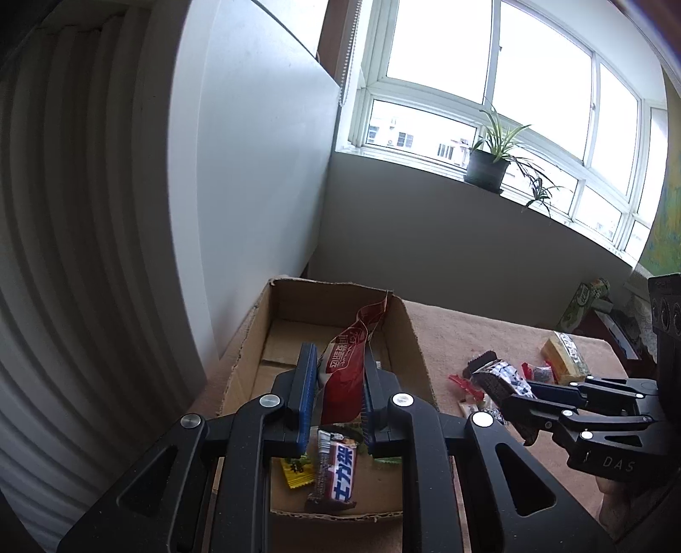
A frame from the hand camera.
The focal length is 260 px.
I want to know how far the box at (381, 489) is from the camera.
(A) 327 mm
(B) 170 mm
B
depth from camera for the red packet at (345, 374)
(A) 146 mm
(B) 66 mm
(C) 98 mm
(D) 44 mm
C
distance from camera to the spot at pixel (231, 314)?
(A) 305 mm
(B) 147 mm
A
